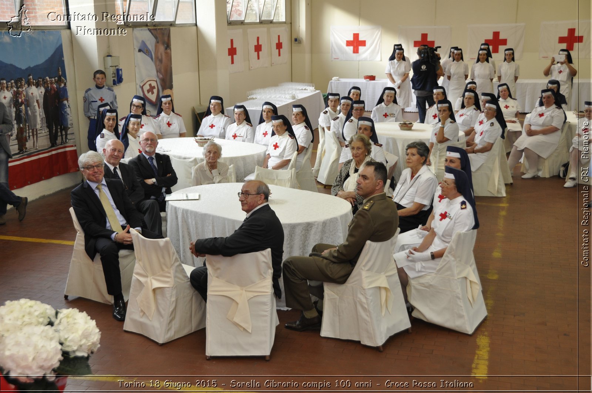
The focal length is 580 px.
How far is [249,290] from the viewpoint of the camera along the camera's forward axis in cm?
365

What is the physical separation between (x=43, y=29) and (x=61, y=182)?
2.01 m

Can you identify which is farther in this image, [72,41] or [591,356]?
[72,41]

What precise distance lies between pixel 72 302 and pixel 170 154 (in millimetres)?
2536

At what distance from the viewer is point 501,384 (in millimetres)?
3465

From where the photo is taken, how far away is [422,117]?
10.7 metres

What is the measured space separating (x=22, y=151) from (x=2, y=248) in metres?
1.84

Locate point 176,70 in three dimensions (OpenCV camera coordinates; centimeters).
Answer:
(-206, -219, 1008)

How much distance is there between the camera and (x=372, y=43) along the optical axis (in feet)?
50.2

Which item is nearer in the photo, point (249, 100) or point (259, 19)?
point (249, 100)

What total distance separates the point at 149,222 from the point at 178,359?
1.73 metres

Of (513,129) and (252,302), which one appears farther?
(513,129)

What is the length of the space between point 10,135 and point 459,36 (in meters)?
11.2

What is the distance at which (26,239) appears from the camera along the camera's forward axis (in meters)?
5.99

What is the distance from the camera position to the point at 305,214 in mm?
4449

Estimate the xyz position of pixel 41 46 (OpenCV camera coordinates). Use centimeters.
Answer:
(-316, -186, 725)

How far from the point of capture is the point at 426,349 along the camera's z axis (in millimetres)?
3873

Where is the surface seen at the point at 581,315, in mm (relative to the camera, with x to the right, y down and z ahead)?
(2127, 892, 4352)

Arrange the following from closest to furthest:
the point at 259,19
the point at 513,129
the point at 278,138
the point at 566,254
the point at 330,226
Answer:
the point at 330,226 → the point at 566,254 → the point at 278,138 → the point at 513,129 → the point at 259,19

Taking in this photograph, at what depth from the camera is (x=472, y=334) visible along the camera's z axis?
4.07 meters

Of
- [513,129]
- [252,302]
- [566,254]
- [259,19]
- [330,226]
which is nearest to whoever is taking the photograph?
[252,302]

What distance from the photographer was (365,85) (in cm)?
1412

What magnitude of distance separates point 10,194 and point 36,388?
5.16 m
